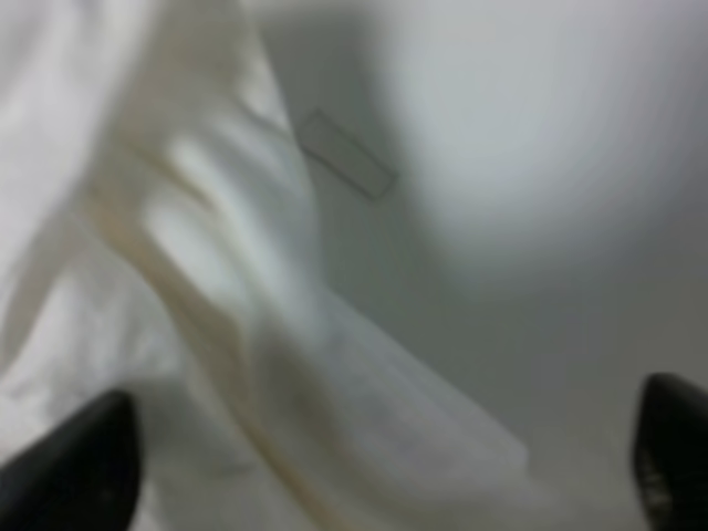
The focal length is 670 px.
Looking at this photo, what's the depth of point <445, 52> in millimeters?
178 millimetres.
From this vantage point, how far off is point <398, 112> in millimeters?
178 millimetres.
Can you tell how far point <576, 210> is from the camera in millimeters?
178 millimetres.
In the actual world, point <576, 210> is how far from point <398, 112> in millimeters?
54 millimetres.
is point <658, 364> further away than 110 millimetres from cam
Yep.
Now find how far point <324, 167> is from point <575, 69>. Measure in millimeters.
71 millimetres.
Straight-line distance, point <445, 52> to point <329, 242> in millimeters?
59 millimetres.
